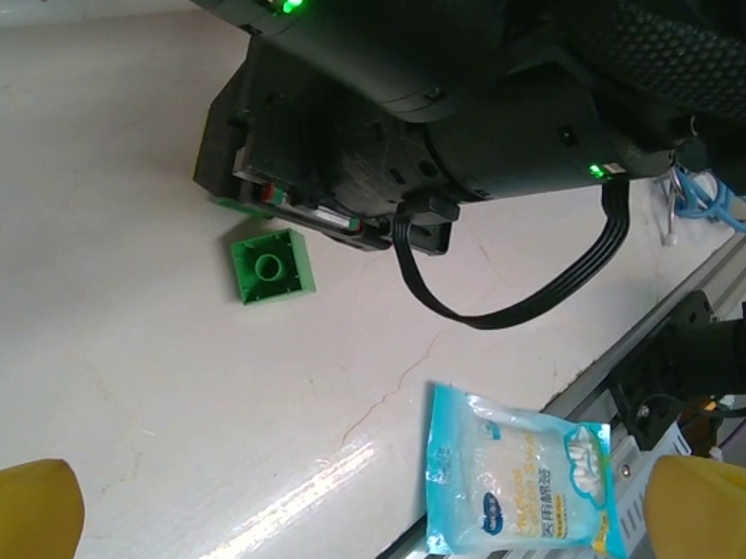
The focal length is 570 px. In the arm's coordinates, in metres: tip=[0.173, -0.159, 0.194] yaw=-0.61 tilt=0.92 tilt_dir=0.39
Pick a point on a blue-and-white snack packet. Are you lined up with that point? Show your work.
Blue-and-white snack packet: pixel (511, 473)
Spot straight below the gripper: (111, 463)
Gap right in the image: about 0.237 m
Gap up in the image: about -0.011 m
Image right, in the arm's axes = (cos(yaw), sin(yaw)) = (cos(-0.61), sin(-0.61)) = (0.820, -0.573)
Image up, in the arm's axes = (-sin(yaw), cos(yaw)) = (0.573, 0.820)
Move = gap right * image right + gap up * image up = 0.237 * (0.820, -0.573) + (-0.011) * (0.573, 0.820) = (0.188, -0.145) m
Goal = tip + move = (0.173, -0.159) + (0.188, -0.145) = (0.361, -0.304) m
Distance to move = sqrt(0.188^2 + (-0.145)^2) = 0.237 m
Lined up (within 0.02 m)? 0.237 >= 0.02, so no
